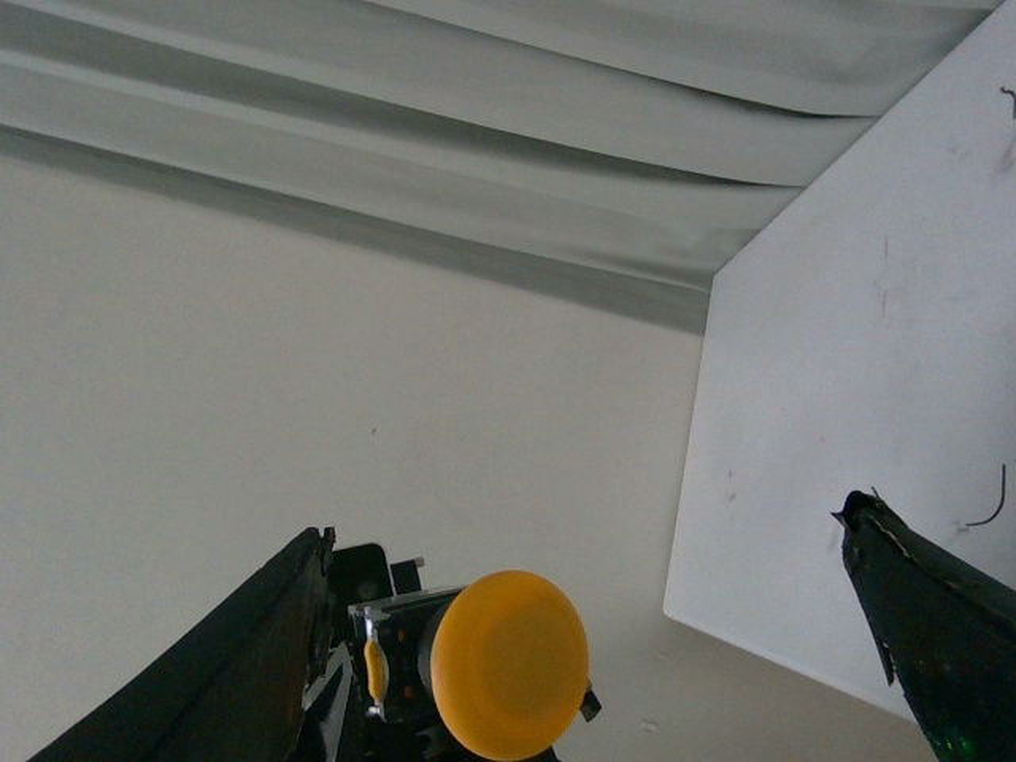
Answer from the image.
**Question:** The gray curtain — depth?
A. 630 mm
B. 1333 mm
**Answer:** A

